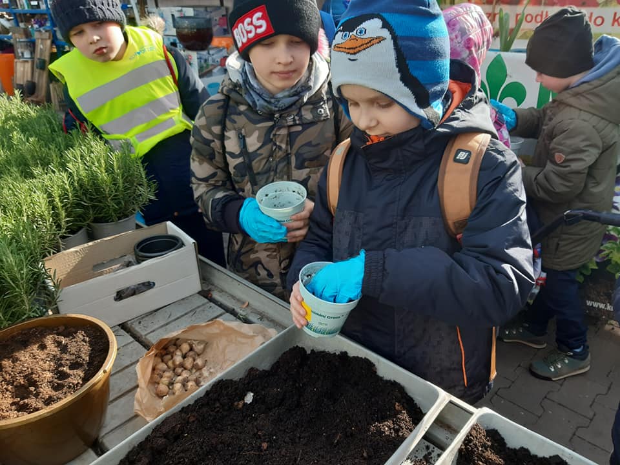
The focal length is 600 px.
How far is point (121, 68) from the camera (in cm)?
206.8
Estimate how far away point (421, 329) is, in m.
1.145
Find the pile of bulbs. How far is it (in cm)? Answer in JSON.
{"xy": [178, 367], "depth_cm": 122.9}
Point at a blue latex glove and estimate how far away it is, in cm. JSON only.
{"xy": [340, 280], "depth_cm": 103.1}
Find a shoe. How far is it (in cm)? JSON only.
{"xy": [558, 365], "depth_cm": 206.9}
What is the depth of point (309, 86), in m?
1.446
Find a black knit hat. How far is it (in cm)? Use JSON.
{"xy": [562, 44], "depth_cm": 177.8}
